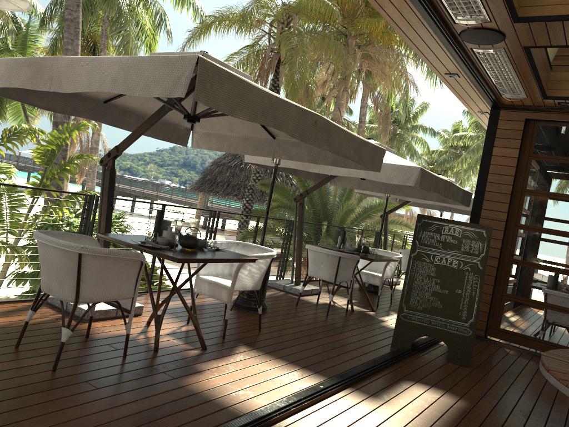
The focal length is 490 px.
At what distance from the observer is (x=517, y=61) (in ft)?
15.4

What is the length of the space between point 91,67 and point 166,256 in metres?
1.34

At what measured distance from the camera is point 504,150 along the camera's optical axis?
631 cm

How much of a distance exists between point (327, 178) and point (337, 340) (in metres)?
2.80

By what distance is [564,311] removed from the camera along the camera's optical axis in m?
5.90

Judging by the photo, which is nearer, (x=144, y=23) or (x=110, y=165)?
(x=110, y=165)

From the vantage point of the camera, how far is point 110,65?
2.69 metres

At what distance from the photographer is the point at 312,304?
6.40 meters

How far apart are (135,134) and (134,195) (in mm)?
44172

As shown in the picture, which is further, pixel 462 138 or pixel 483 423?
pixel 462 138

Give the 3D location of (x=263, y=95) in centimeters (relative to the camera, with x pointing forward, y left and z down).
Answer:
(278, 12, -61)

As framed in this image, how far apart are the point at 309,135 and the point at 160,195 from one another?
3965 cm

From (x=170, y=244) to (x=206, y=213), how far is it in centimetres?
3503

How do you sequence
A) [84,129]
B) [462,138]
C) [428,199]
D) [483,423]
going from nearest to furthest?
[483,423] < [428,199] < [84,129] < [462,138]

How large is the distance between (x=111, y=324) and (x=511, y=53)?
14.0 feet

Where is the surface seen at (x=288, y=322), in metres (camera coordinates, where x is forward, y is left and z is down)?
(5.23, -0.04, 1.26)

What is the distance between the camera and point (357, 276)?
24.0 ft

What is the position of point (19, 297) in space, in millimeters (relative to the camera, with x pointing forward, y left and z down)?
(10515, 5663, 1998)

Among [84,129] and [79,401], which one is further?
[84,129]

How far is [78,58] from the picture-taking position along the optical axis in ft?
9.40

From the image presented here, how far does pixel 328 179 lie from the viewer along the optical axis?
23.2 feet

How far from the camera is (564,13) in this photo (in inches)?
144

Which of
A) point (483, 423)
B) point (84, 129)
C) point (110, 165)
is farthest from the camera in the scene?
point (84, 129)
